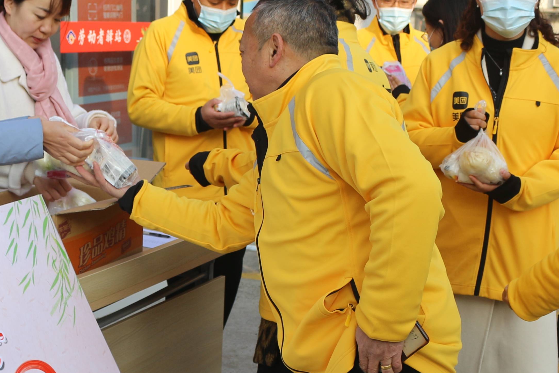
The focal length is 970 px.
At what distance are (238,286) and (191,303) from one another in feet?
4.03

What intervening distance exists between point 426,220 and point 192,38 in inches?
86.8

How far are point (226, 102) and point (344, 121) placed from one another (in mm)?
1532

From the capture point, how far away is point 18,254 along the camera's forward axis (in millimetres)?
2422

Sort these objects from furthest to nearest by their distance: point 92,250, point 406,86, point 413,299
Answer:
point 406,86
point 92,250
point 413,299

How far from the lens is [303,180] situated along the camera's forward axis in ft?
7.36

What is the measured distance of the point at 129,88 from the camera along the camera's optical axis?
178 inches

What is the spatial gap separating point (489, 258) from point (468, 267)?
78 mm

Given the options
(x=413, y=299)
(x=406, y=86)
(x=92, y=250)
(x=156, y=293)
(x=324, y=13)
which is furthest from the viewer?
(x=406, y=86)

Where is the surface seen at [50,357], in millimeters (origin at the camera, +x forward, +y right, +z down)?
(2423, -586, 438)

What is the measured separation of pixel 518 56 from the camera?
139 inches

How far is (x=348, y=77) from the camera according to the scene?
221cm

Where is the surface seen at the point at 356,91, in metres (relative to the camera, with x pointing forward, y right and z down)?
(2.18, 0.17, -0.20)

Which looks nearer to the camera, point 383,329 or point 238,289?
point 383,329

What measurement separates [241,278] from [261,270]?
3.48 metres

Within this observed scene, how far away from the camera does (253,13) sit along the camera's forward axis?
2475 millimetres

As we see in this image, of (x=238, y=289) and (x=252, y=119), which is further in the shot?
(x=238, y=289)

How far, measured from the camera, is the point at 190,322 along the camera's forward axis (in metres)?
3.71

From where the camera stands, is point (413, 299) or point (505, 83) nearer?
point (413, 299)

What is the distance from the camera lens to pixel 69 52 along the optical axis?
5901mm

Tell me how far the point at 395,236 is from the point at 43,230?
994 mm

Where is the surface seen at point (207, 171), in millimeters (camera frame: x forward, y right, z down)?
(3274, -243, -48)

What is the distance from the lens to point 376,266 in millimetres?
2104
